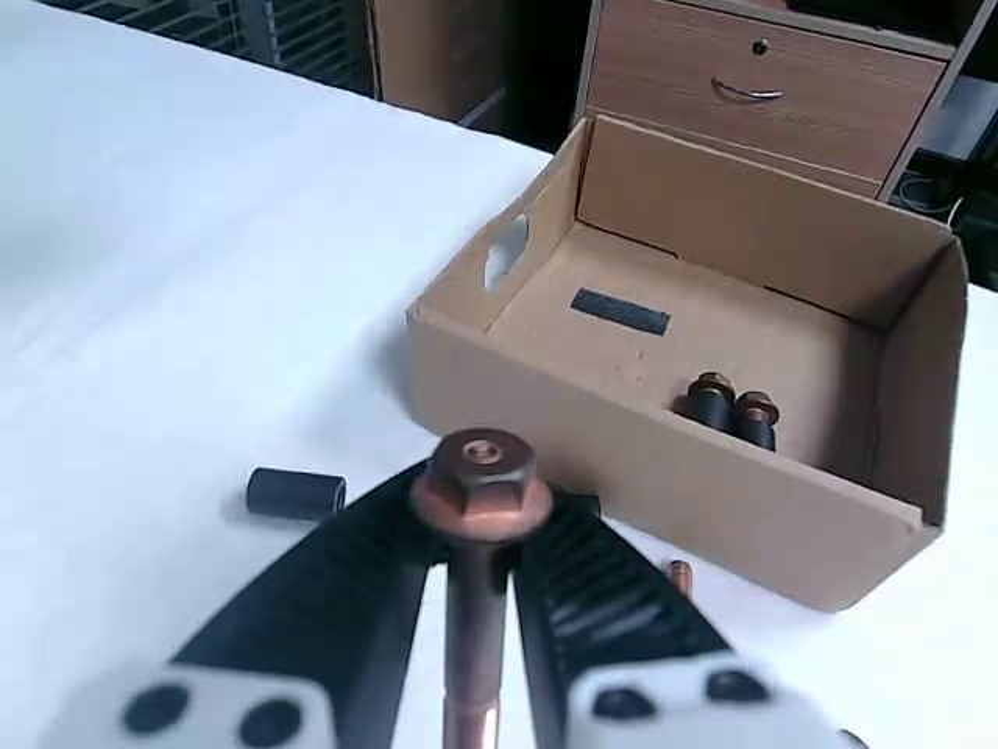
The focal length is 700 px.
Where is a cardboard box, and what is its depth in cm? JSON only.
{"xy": [799, 287], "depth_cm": 37.6}
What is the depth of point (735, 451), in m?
0.23
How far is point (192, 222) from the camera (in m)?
0.40
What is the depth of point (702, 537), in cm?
26.2
